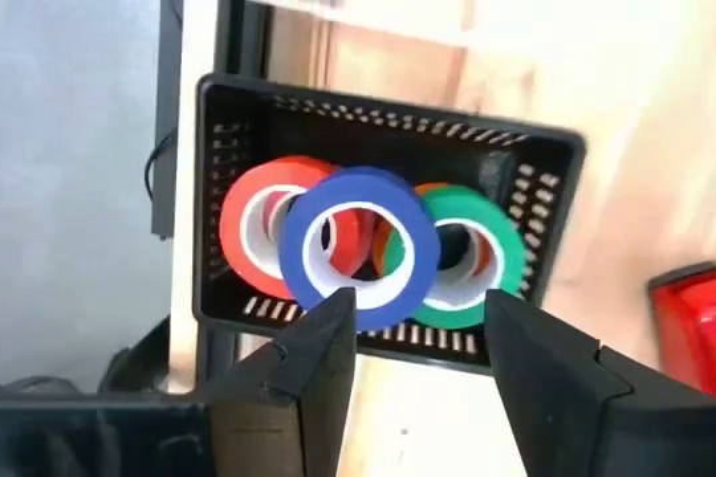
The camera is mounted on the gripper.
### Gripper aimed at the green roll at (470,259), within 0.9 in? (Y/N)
N.

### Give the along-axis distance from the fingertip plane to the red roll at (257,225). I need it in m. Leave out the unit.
0.082

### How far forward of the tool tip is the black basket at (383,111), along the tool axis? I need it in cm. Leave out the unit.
7.7

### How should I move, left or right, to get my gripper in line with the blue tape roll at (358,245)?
left

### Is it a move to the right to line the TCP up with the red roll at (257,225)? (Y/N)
N.

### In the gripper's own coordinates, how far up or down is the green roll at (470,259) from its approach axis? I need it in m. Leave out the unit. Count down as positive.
0.026

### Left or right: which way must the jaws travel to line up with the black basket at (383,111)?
left

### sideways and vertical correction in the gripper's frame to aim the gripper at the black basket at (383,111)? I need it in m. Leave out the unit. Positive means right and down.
(-0.011, -0.046)

